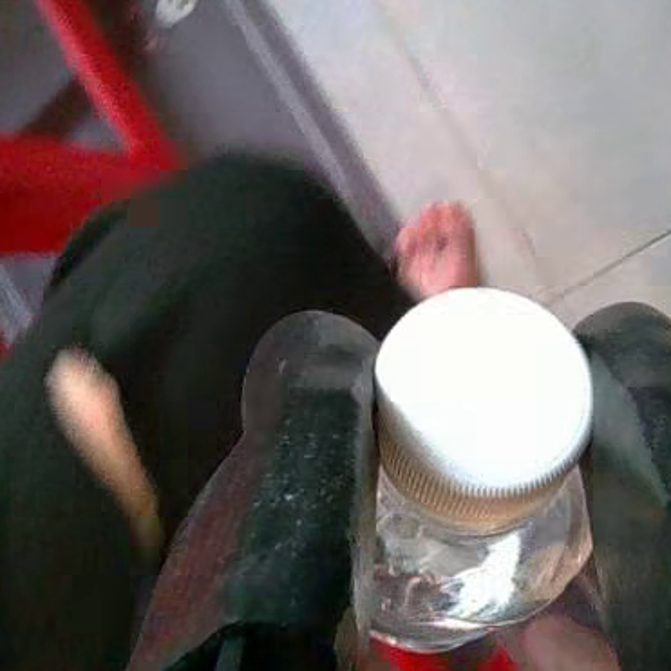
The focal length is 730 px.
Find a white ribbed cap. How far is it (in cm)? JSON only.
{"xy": [481, 377], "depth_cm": 8.7}
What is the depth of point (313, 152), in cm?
72.2
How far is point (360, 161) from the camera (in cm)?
71.0
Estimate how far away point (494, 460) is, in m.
0.082
